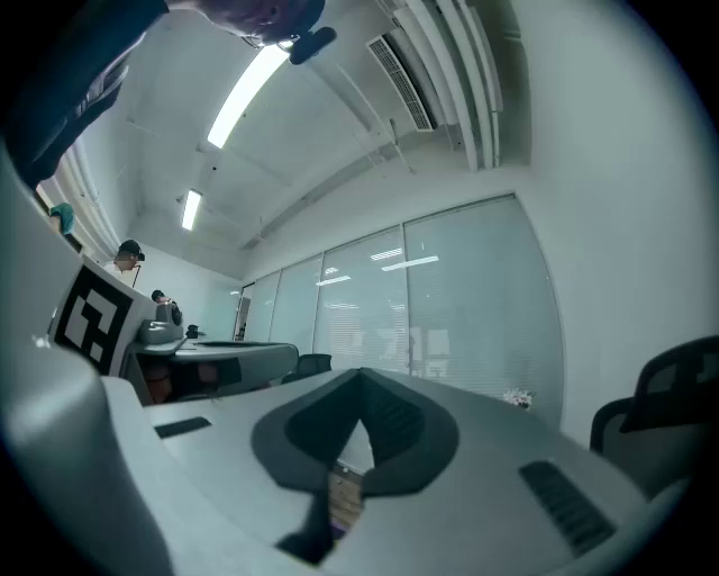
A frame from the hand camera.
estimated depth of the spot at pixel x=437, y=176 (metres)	1.48
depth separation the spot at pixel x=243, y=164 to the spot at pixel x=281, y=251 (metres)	1.05
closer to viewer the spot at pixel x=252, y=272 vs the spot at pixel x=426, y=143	spot at pixel x=426, y=143
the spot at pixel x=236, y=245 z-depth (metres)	3.77
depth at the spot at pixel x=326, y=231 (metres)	2.25
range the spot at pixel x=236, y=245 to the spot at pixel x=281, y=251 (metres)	1.99
